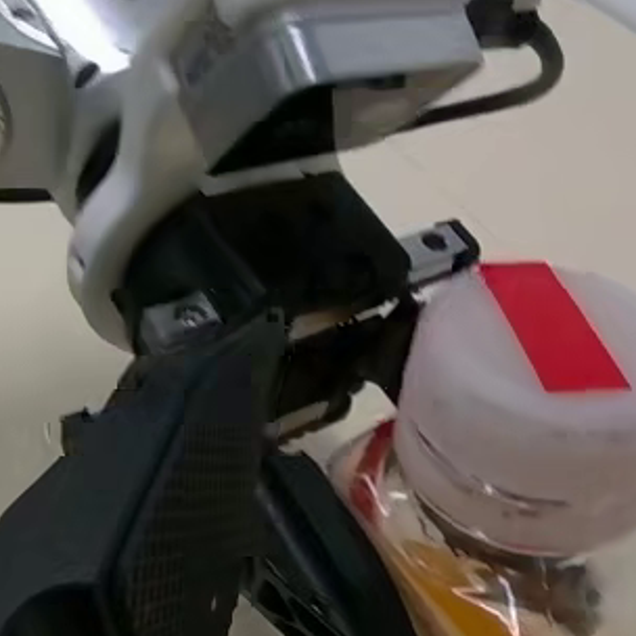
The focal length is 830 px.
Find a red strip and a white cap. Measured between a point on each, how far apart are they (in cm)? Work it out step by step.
Red strip: at (565, 350), depth ≈ 10.7 cm
White cap: at (547, 473), depth ≈ 10.1 cm
Offset across the image ≈ 1.5 cm
Depth offset = 10.7 - 10.1 = 0.6 cm
Straight-line distance = √(offset across the image² + depth offset²) = √(1.5² + 0.6²) = 1.6 cm
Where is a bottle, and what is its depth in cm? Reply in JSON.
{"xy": [505, 496], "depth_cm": 10.4}
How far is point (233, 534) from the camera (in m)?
0.085
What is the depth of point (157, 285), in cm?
16.0
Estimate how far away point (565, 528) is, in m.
0.106
